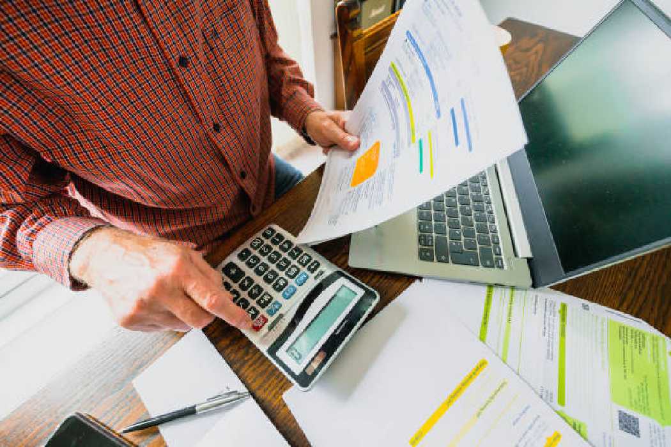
[request] What's the range from the camera to the spot at (206, 13)?
[reply] Maybe 18.2 inches.
[request] Relative to the shirt cuff located at (61, 247), how far back does the spot at (468, 202) sit?
[reply] Around 4.0 inches deeper.
[request] How far back from the lens is the spot at (142, 289)?
[reply] The camera is 15.5 inches from the spot at (142, 289).
[request] So how far away from us is the calculator located at (295, 303) in this picture?
[reply] The calculator located at (295, 303) sits about 16.9 inches away.
[request] The black ballpoint pen located at (190, 410) is how far from the camera?
[reply] Maybe 15.2 inches.
[request] Estimate the true distance between the shirt cuff located at (61, 247) and the black ballpoint pen located at (190, 410).
[reply] approx 9.3 inches
[request] The spot at (333, 328): less than 12 inches from camera?
[reply] no
[request] What distance separates the spot at (468, 202) from the calculator located at (295, 303)?
[reply] The distance is about 11.1 inches.
